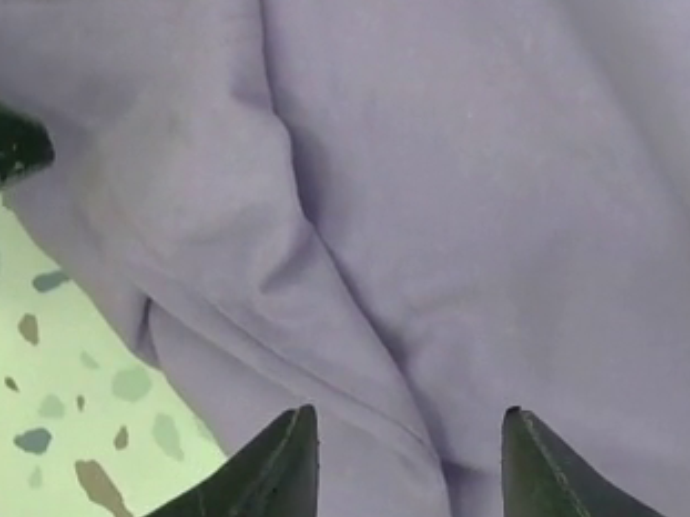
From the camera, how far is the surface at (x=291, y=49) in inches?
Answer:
10.8
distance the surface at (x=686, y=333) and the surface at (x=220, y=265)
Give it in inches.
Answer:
5.5
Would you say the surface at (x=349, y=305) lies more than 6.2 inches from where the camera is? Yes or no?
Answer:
Yes.
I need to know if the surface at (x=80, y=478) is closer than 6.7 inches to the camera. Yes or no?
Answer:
No.
